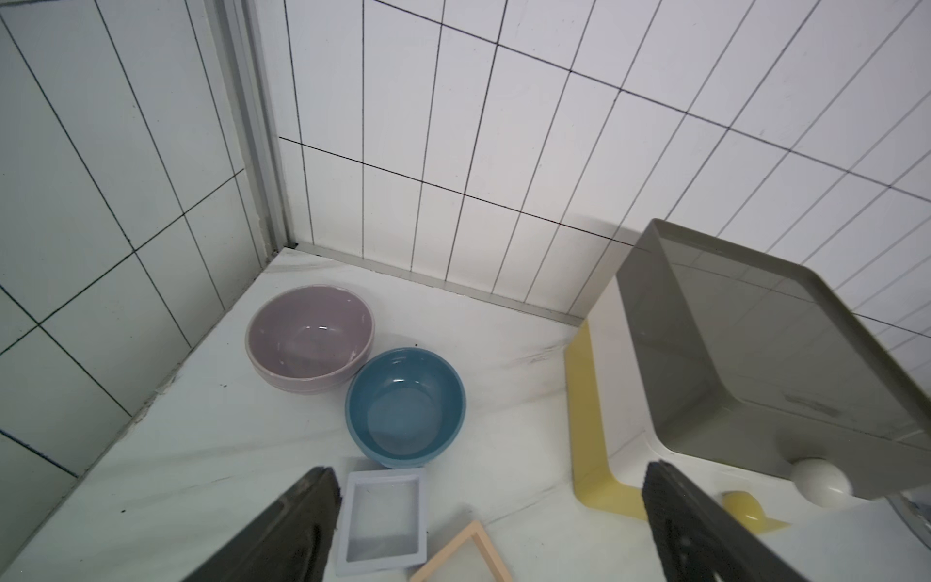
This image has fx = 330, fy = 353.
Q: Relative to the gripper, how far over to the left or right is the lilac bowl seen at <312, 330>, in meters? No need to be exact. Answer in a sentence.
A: Compared with the fingertips, the lilac bowl seen at <312, 330> sits off to the side by 0.20 meters left.
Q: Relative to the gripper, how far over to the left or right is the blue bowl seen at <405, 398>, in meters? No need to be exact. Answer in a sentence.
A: Compared with the fingertips, the blue bowl seen at <405, 398> sits off to the side by 0.08 meters left.
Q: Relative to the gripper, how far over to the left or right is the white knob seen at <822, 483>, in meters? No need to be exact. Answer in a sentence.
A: Compared with the fingertips, the white knob seen at <822, 483> sits off to the side by 0.23 meters right.
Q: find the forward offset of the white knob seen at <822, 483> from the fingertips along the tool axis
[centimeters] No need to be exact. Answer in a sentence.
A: Ignoring sideways offset, the white knob seen at <822, 483> is ahead of the fingertips along the tool axis by 8 centimeters.
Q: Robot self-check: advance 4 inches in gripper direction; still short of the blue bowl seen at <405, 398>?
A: yep
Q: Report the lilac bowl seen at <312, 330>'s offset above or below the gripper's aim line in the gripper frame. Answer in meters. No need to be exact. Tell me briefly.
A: Move the gripper 0.12 meters down.
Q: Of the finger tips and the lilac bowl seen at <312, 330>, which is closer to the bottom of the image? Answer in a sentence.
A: The finger tips are nearer the bottom of the image than the lilac bowl seen at <312, 330>.
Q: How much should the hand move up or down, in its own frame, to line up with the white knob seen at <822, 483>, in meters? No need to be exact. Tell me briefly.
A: It's 0.12 meters down in the gripper's frame.
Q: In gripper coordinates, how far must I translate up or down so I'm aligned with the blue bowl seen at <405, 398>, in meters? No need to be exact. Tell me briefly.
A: Shift 0.17 meters down.
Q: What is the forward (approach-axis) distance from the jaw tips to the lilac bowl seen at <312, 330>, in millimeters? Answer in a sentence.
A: Measured along the approach axis, the fingertips are short of the lilac bowl seen at <312, 330> by 258 millimeters.
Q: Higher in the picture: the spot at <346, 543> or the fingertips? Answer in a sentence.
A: The fingertips are higher in the picture.
